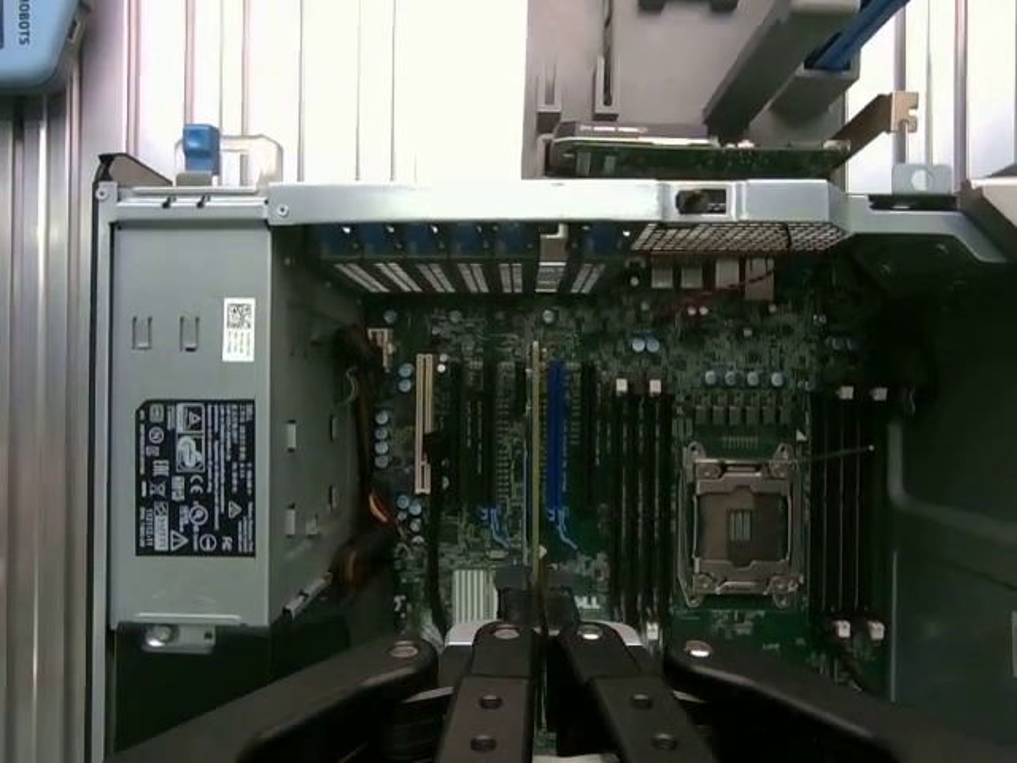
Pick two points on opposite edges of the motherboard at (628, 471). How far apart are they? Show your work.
True size ~ 31.6 cm
Opposite edges: (374, 466), (878, 476)
Size in the image = sqrt((878 - 374)**2 + (476 - 466)**2) = 504 px
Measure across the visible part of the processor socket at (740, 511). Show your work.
True size ~ 8.3 cm
Opposite edges: (739, 592), (742, 459)
Size in the image = sqrt((742 - 739)**2 + (592 - 459)**2) = 133 px
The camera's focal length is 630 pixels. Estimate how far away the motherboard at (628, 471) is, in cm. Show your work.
Distance = focal length * true size / size in the image = 630 * 31.6 / 504 = 39.5 cm
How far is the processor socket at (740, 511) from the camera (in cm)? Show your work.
Distance = focal length * true size / size in the image = 630 * 8.3 / 133 = 39.3 cm
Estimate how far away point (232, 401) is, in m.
0.26
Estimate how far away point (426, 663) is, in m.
0.10
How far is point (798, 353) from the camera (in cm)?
39.3
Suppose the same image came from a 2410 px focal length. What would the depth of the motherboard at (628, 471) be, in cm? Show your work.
Distance = focal length * true size / size in the image = 2410 * 31.6 / 504 = 151.1 cm
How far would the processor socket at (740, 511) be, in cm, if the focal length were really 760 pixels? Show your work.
Distance = focal length * true size / size in the image = 760 * 8.3 / 133 = 47.4 cm
